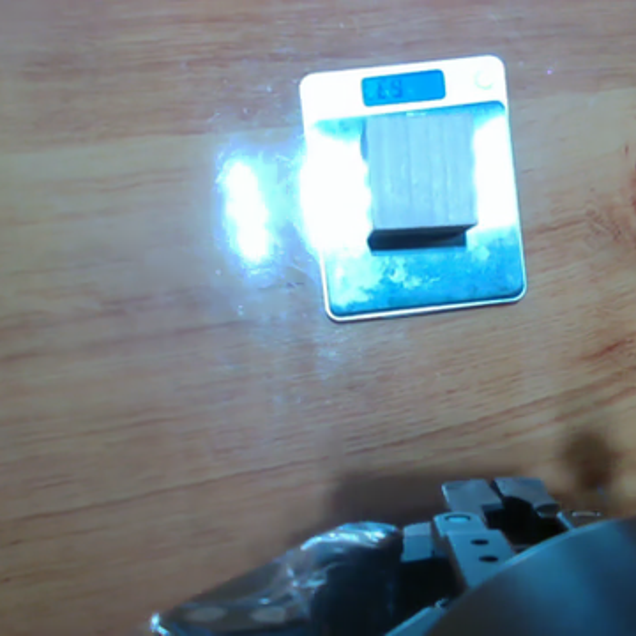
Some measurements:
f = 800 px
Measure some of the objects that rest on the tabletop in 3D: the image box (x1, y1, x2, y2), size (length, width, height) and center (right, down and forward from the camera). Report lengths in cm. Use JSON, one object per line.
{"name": "silver digital scale", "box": [300, 57, 526, 322], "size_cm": [12.7, 11.0, 6.9], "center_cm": [4.7, -6.6, 38.7]}

